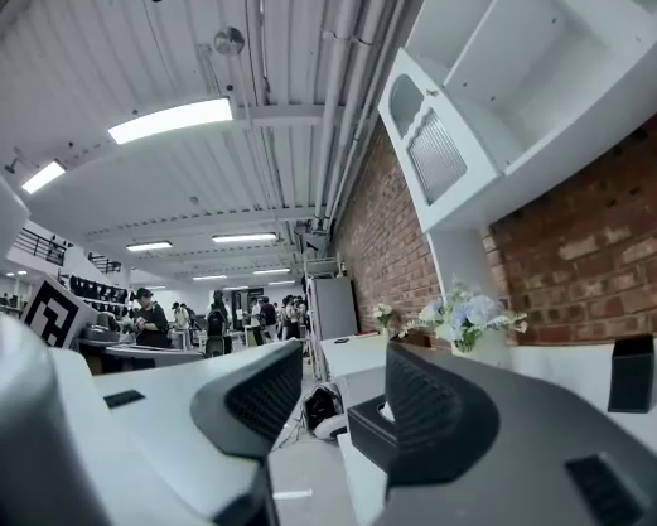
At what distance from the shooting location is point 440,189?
44.1cm

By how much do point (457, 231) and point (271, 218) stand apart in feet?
9.87

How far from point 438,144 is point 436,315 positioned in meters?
0.44

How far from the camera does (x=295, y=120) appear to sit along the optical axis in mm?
1415

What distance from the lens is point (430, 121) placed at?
41.4cm

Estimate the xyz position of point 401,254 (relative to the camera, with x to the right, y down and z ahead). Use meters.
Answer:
(0.509, -0.059, 1.265)

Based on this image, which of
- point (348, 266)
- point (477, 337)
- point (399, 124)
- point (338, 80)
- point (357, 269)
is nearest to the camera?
point (477, 337)

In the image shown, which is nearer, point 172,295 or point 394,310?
point 394,310

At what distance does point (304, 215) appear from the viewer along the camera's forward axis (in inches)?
124.65

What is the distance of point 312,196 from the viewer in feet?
9.60

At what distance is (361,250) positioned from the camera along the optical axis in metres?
2.16

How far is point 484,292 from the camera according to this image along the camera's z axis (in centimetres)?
50.3

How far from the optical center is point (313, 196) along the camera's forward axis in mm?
2929

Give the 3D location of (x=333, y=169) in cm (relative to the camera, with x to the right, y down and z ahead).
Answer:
(4.7, -100.1, 190.1)

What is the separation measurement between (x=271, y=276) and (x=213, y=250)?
1482 millimetres

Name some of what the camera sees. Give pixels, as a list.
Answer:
- tissue box (366, 428)

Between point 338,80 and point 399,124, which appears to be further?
point 338,80

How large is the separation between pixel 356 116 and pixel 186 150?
189.6 centimetres
